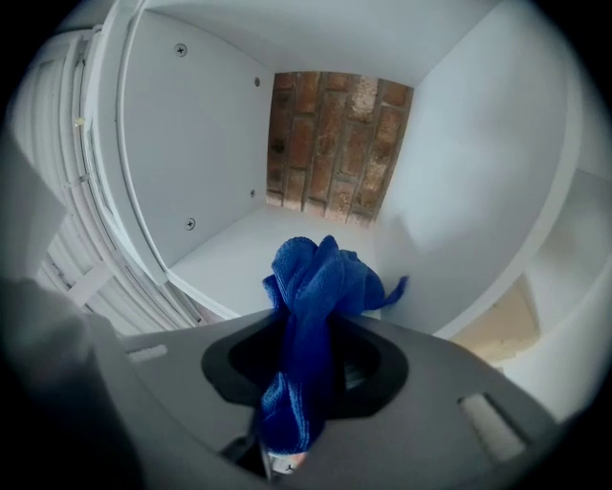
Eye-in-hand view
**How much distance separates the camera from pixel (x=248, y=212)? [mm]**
254

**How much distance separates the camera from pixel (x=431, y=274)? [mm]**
77

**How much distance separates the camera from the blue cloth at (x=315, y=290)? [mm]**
105

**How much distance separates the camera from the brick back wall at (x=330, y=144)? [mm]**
277

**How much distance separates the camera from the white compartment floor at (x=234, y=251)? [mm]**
170

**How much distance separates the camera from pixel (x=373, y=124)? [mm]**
230

